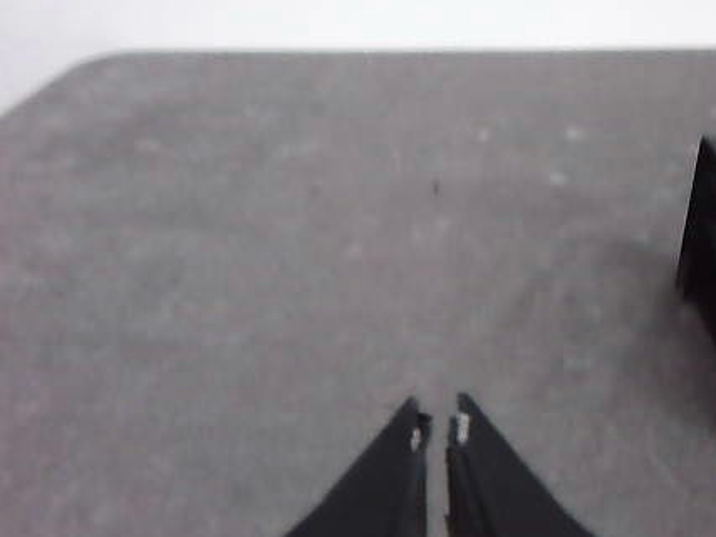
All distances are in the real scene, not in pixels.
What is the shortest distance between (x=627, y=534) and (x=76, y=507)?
19.0cm

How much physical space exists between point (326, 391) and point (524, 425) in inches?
3.24

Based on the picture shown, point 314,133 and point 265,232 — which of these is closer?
point 265,232

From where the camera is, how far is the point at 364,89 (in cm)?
62.9

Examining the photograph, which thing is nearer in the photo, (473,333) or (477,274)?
(473,333)

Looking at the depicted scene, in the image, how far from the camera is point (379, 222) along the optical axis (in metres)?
0.438

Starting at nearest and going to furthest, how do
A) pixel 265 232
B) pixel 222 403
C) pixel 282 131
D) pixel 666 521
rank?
pixel 666 521
pixel 222 403
pixel 265 232
pixel 282 131

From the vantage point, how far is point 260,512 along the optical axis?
0.273m

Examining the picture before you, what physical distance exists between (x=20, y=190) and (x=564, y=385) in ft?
1.209

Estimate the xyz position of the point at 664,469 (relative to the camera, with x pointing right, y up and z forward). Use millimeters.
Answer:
(111, -73, 271)

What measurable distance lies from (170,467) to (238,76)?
0.451 m

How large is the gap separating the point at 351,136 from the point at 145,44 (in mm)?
303

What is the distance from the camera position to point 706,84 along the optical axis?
1.927 feet

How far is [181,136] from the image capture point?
1.852 feet

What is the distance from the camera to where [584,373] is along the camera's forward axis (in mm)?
317

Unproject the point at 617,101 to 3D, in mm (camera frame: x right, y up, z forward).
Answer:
(201, 130, 571)

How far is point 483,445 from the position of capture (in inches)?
4.16

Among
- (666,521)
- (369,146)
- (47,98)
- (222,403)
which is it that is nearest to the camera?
(666,521)

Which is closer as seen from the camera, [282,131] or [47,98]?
[282,131]

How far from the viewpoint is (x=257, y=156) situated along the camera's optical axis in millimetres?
525

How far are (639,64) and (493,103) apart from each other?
0.157 metres

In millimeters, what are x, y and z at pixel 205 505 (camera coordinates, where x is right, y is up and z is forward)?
(-53, -83, 278)

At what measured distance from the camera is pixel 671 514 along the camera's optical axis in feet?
0.833
